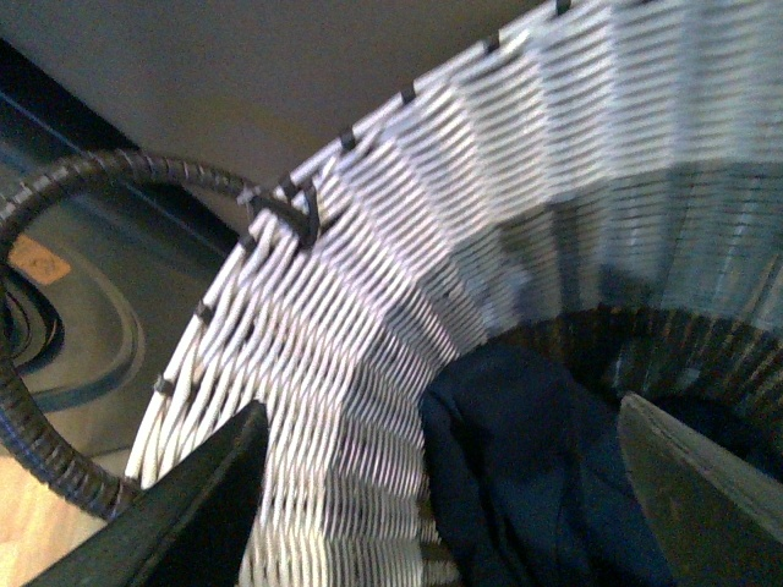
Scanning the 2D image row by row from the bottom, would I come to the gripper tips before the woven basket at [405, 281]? Yes.
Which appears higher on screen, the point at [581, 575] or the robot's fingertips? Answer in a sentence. In the picture, the robot's fingertips appear higher than the point at [581, 575].
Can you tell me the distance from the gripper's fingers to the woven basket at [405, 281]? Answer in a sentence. The fingertips are 0.208 m from the woven basket at [405, 281].
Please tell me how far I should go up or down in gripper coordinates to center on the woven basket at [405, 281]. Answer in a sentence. In the gripper frame, the vertical correction needed to align with the woven basket at [405, 281] is 0.074 m down.
